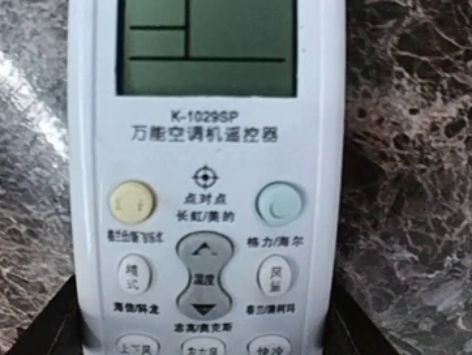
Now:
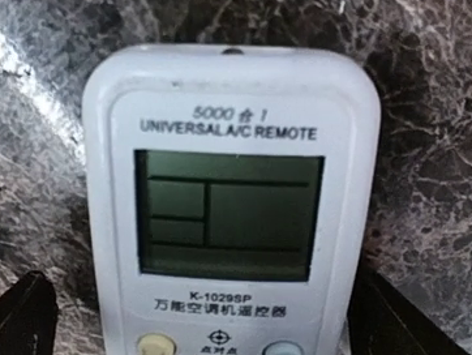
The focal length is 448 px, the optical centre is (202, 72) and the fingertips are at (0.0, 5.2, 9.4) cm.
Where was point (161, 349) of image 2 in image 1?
[137, 200]
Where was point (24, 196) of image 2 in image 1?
[12, 89]
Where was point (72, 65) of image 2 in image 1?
out of view
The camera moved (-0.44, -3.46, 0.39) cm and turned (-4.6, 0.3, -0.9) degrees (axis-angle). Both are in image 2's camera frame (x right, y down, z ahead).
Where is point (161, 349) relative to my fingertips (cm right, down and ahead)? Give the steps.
In image 1: (137, 200)
Lens distortion: too large to triangulate
Depth by eye ≈ 7.7 cm
Right of the camera ≈ -0.8 cm
Down from the camera ≈ 5.5 cm
From the fingertips = (right, down, depth) - fingertips = (-0.8, 5.5, 7.7) - (0.0, 5.2, 9.4) = (-0.8, 0.3, -1.7) cm
Between the fingers? yes
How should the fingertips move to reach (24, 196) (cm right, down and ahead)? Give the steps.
In image 1: (12, 89)
Lens distortion: significant, but it mostly cancels in the depth
Without the rotation = (12, 89) rotated by (4.6, -0.3, 0.9) degrees = (9, 50)
Parallax in y = 50 - 196 = -146 px
Pixels from centre = 50 - 72 = -22 px
Depth = (focal length × move down - pixels from centre × move ahead) / parallax = (448 × (-3.46) - (-22) × 0.39) / (-146) = (-1550.08 - (-8.58)) / (-146) = -1541.5 / (-146) = 10.6 cm
Right of the camera ≈ -4.6 cm
Down from the camera ≈ 3.1 cm
From the fingertips = (right, down, depth) - fingertips = (-4.6, 3.1, 10.6) - (0.0, 5.2, 9.4) = (-4.6, -2.1, 1.2) cm
Between the fingers? no
